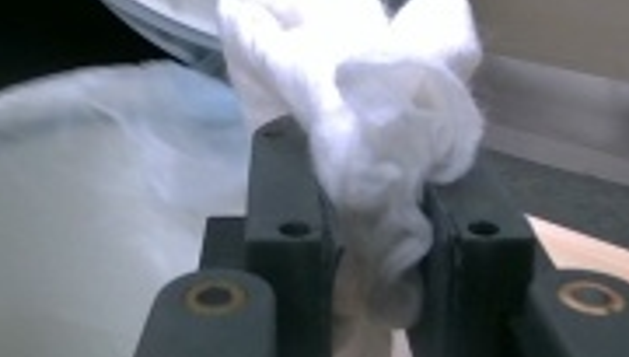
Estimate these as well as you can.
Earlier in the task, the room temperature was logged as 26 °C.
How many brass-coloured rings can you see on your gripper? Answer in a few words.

Two brass-coloured rings

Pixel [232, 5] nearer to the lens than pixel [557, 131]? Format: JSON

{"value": true}

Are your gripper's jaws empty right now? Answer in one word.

No

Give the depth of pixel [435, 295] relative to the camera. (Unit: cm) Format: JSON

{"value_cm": 8.7}

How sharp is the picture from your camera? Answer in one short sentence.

The picture is blurry and low in detail.

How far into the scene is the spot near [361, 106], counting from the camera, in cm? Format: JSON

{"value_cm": 9.2}

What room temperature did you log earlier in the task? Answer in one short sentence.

The room temperature was logged as 26 °C.

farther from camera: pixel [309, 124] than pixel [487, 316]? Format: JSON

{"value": true}

